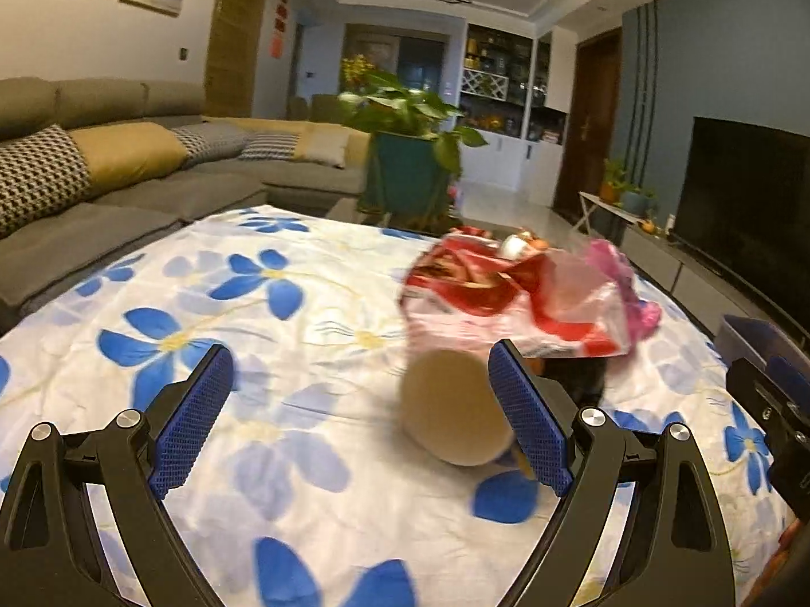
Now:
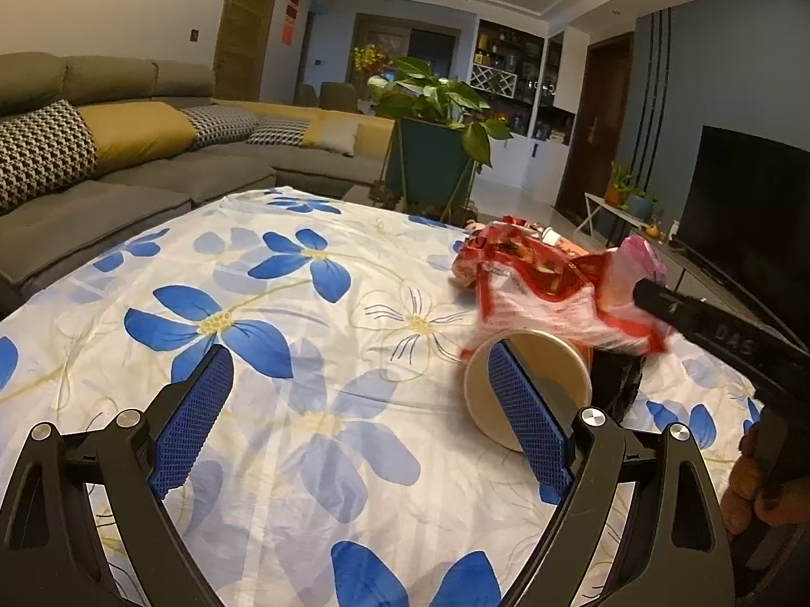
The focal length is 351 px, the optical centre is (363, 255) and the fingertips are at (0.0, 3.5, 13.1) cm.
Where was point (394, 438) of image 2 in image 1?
[328, 447]
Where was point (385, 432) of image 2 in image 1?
[320, 442]
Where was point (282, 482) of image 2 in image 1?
[218, 481]
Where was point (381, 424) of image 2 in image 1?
[317, 434]
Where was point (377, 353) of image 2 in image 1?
[322, 368]
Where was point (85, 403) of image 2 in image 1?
[62, 411]
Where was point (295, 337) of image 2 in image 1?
[244, 353]
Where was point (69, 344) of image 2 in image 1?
[51, 361]
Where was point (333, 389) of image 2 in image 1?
[275, 400]
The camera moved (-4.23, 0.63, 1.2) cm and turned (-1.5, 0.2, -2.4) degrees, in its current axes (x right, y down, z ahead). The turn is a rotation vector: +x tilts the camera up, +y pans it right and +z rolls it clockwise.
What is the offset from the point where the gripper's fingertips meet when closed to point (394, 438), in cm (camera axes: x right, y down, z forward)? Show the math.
In image 1: (328, 447)
Lens distortion: too large to triangulate
Estimated depth ≈ 16.9 cm
Right of the camera ≈ 1.7 cm
Down from the camera ≈ 9.8 cm
From the fingertips = (right, down, depth) - fingertips = (1.7, 9.8, 16.9) - (0.0, 3.5, 13.1) = (1.7, 6.3, 3.8) cm
Would closing now pinch that exact spot? no
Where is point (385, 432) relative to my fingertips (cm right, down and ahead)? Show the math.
In image 1: (320, 442)
Lens distortion: too large to triangulate
Estimated depth ≈ 17.2 cm
Right of the camera ≈ 1.2 cm
Down from the camera ≈ 9.6 cm
From the fingertips = (right, down, depth) - fingertips = (1.2, 9.6, 17.2) - (0.0, 3.5, 13.1) = (1.2, 6.1, 4.1) cm
Would closing now pinch that exact spot? no
